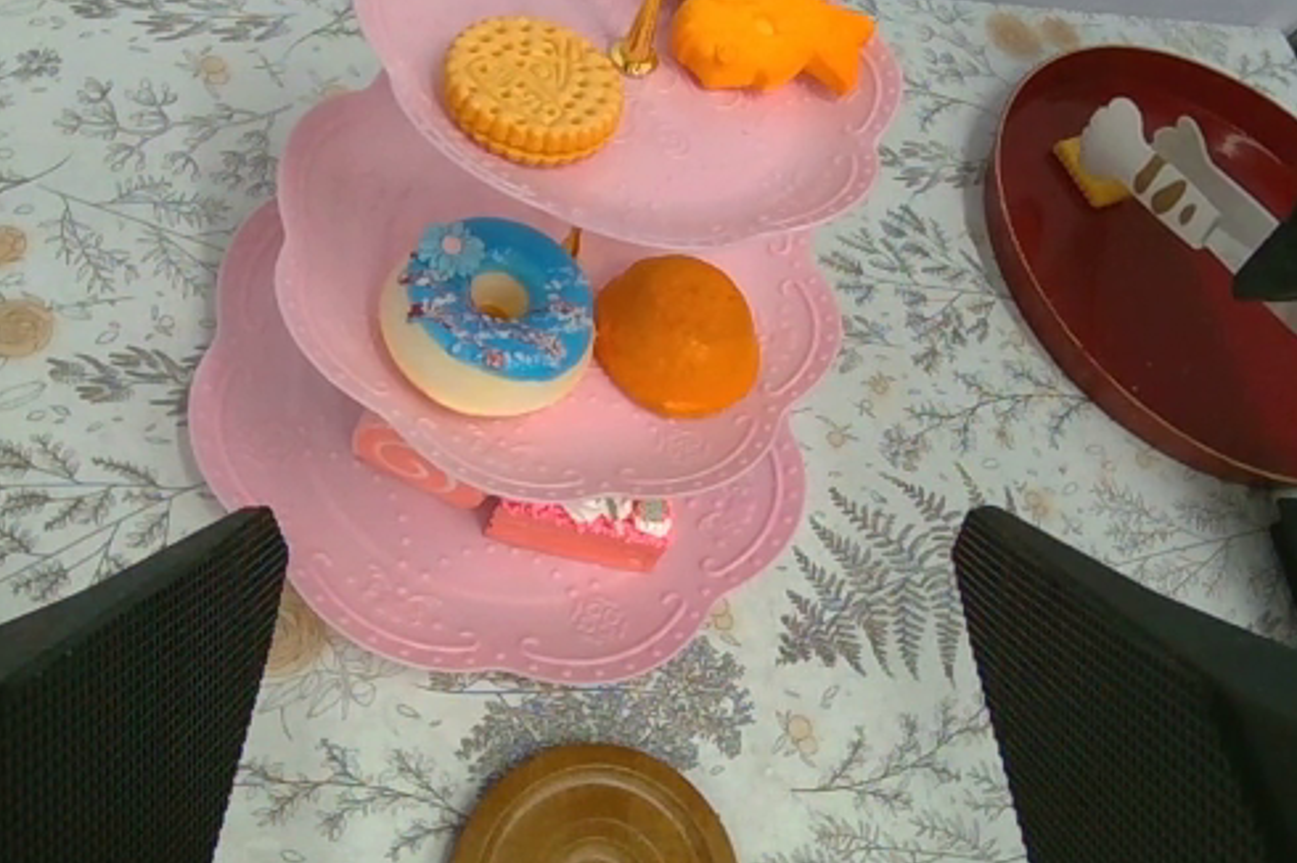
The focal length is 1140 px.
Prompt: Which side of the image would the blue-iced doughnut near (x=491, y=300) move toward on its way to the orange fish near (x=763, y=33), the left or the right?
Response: Right

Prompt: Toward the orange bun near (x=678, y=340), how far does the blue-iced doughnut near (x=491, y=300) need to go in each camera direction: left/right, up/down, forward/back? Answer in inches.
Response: Right by 2.4 in; down by 0.5 in; forward by 0.8 in

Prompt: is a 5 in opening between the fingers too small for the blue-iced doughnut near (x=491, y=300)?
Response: No

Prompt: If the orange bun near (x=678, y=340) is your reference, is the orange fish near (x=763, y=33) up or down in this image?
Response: Up

